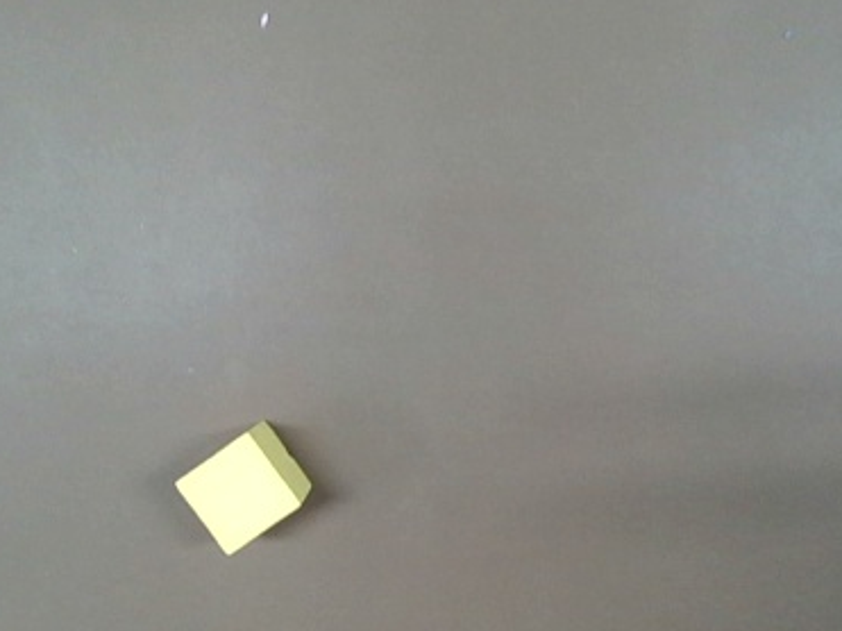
The depth of the loose yellow block seen at x=243, y=486 is 567 mm.
Edge to edge, the loose yellow block seen at x=243, y=486 spans 73 mm.
